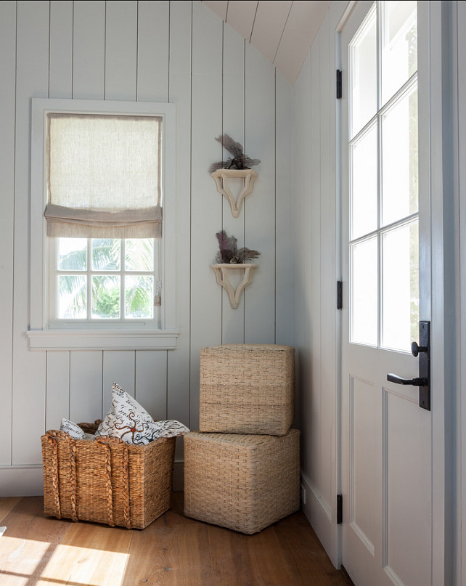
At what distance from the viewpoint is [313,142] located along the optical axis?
2.47 m

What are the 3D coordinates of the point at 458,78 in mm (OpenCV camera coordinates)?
(526, -500, 1164)

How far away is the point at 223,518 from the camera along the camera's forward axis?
2344 millimetres

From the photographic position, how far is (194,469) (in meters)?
2.43

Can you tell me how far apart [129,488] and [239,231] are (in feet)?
4.98

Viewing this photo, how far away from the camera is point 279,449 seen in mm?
2422

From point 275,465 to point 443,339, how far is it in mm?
1421

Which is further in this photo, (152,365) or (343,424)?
(152,365)

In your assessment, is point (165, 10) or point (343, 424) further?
point (165, 10)

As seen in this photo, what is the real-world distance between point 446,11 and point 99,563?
2.22m

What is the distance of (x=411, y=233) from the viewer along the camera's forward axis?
1444mm

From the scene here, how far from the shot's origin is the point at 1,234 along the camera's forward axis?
2840mm

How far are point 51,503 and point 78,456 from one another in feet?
0.97

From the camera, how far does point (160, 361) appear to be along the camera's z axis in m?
2.91

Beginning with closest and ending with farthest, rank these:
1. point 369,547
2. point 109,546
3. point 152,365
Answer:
point 369,547
point 109,546
point 152,365

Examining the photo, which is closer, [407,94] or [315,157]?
[407,94]

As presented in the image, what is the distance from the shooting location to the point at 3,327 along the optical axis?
9.32ft

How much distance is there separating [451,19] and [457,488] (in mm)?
1111

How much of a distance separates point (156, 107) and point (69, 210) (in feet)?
2.57

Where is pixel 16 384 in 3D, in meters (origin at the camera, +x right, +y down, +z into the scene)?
(-1.23, 0.52, 2.83)

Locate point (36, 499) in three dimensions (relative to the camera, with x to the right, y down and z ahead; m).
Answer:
(-1.08, 1.14, 2.75)

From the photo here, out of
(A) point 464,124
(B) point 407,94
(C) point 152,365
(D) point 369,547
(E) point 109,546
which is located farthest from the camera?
(C) point 152,365

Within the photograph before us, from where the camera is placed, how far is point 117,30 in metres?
2.91
